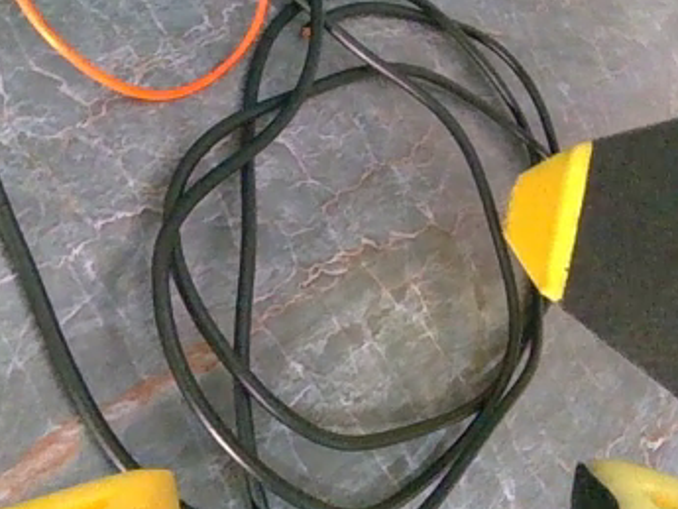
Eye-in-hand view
distance from camera to the point at <248, 289>? (Unit: centimeters)
Approx. 15.6 centimeters
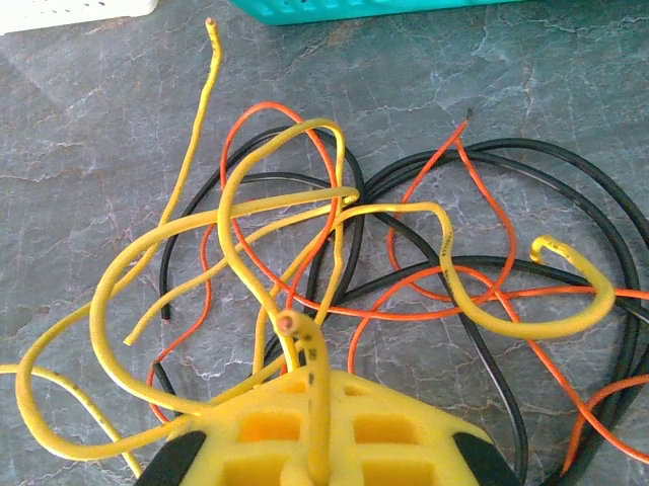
distance from camera to the point at <281, 71>? (Unit: centimeters)
Approx. 18.6 centimeters
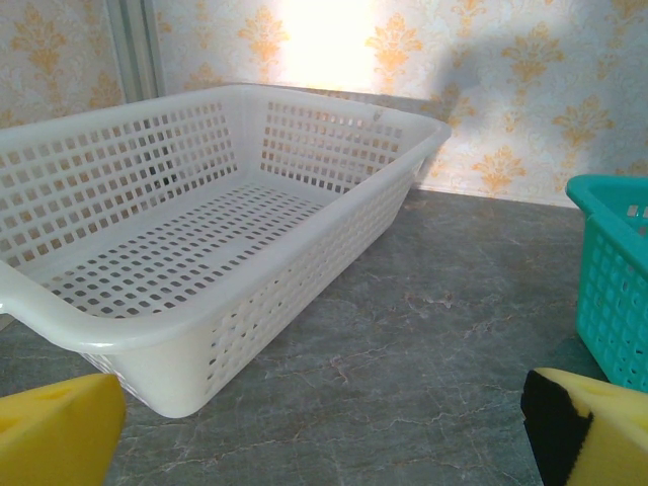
distance from camera to the point at <232, 302>? (Unit: centimeters)
Approx. 14.3 centimeters
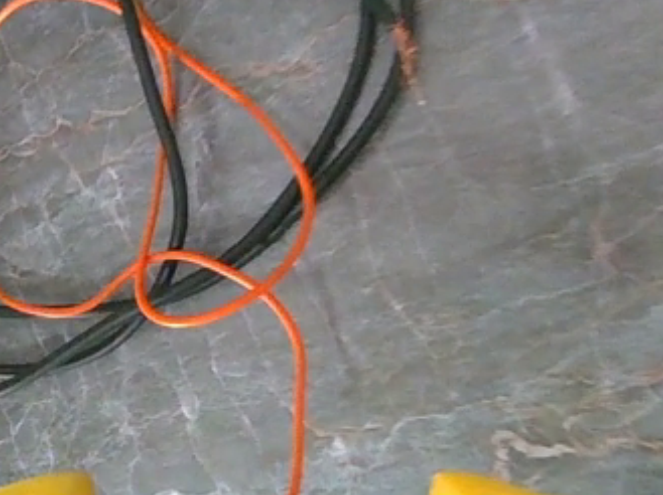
distance from camera to the point at <416, 379>? (Unit: centimeters)
Approx. 16.5 centimeters
